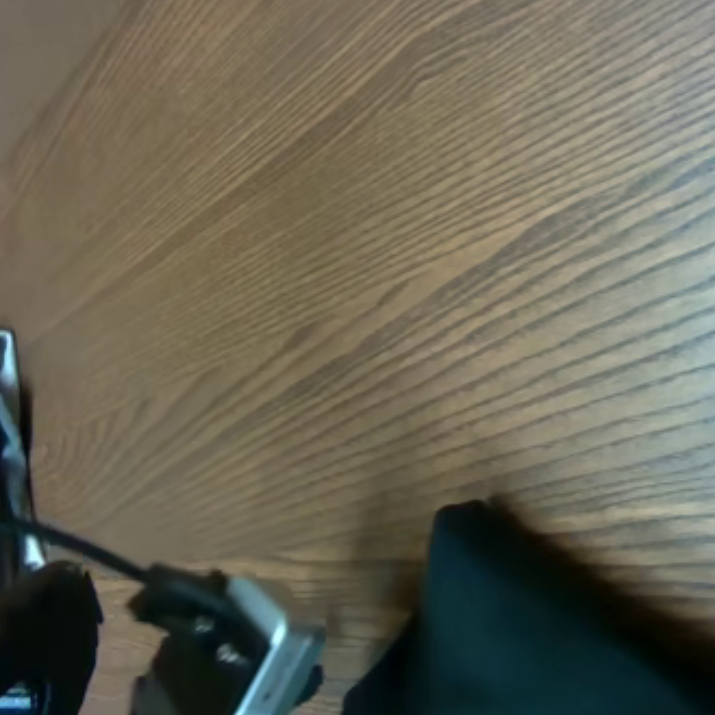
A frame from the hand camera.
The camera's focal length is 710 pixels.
**Question:** The fabric located at x=520, y=657: offset from the fingertips, in the hand frame (cm)? Leave out the unit. Positive means left and down and forward.
**Answer:** [-3.7, 15.7, 12.9]

